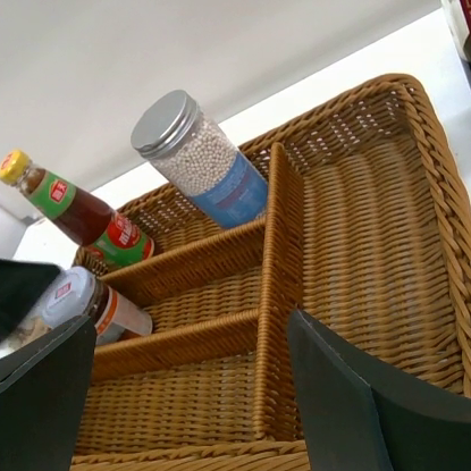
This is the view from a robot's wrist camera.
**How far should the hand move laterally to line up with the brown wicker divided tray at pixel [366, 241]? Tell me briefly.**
12.9 centimetres right.

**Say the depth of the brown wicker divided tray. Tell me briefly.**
34.1 centimetres.

